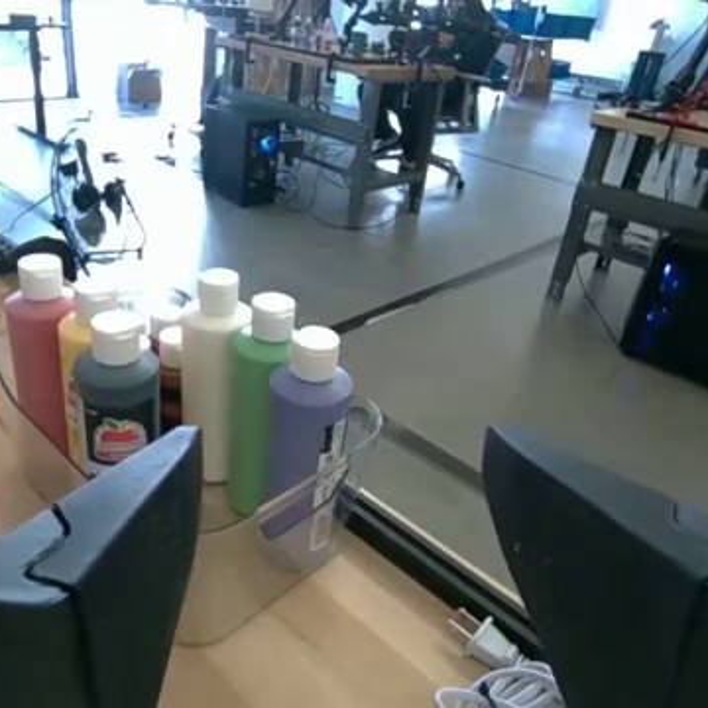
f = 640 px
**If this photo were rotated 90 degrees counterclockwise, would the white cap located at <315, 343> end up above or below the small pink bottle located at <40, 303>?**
above

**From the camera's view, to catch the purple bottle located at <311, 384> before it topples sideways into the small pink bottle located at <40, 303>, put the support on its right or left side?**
left

